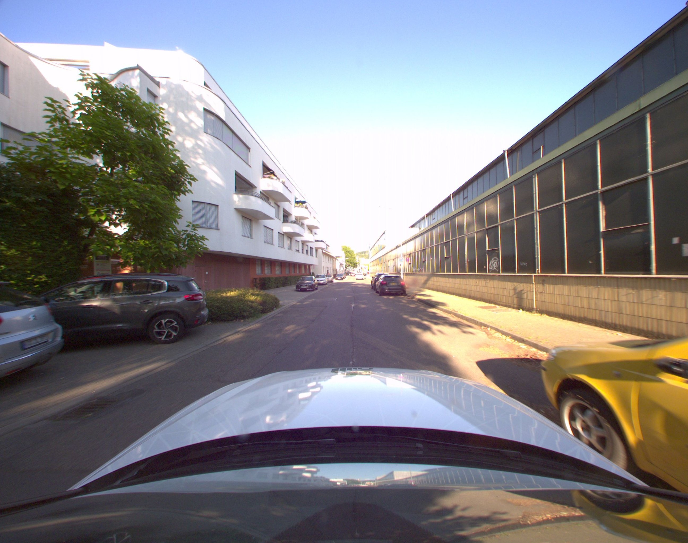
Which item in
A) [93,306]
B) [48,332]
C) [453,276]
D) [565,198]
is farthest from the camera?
[453,276]

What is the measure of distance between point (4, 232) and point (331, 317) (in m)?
9.88

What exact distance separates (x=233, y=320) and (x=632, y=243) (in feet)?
34.9

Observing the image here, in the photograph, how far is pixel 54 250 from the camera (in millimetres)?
8762

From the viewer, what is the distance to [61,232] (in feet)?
29.2

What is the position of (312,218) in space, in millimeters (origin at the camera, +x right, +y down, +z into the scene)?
(-5841, -8078, 41188)

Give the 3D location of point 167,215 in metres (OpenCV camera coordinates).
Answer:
(-7.40, -2.20, 10.49)

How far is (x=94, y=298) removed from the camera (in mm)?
5760

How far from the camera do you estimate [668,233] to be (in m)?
4.65

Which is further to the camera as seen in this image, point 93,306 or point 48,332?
point 93,306

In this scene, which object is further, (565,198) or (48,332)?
(565,198)

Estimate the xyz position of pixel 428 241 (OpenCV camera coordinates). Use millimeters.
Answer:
(6018, -2141, 19380)

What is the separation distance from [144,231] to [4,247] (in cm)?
402

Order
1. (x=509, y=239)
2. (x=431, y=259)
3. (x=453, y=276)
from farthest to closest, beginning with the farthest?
1. (x=431, y=259)
2. (x=453, y=276)
3. (x=509, y=239)

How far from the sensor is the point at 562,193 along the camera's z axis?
692cm

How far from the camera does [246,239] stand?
20214mm

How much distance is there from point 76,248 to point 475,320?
13.9 m

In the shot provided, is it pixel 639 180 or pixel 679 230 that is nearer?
pixel 679 230

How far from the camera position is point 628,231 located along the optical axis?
531 cm

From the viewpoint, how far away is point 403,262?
28.0m

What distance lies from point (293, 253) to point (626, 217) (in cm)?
3086

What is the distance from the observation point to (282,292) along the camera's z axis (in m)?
22.1

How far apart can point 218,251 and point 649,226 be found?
19373 mm
